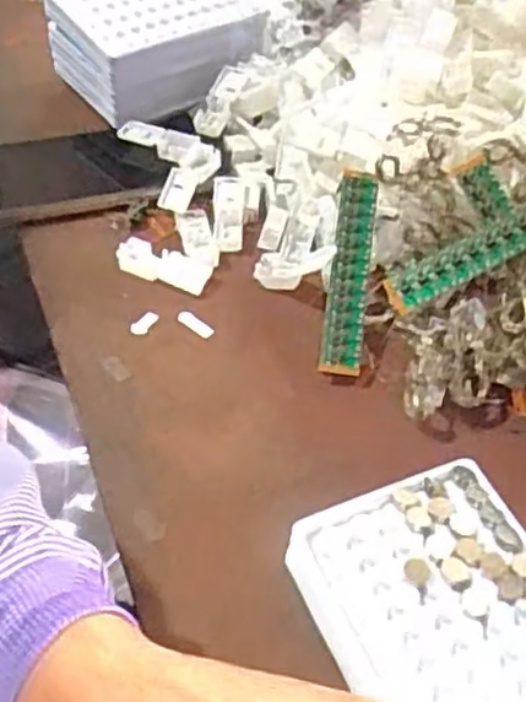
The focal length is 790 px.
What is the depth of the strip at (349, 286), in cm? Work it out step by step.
Edges: (361, 173), (337, 376)
Actual span ≈ 11.6 cm
Apparent span = sqrt((361 - 337)^2 + (376 - 173)^2) = 204 px
Distance from the camera = focal length * actual span / apparent span = 790 * 11.6 / 204 = 44.9 cm
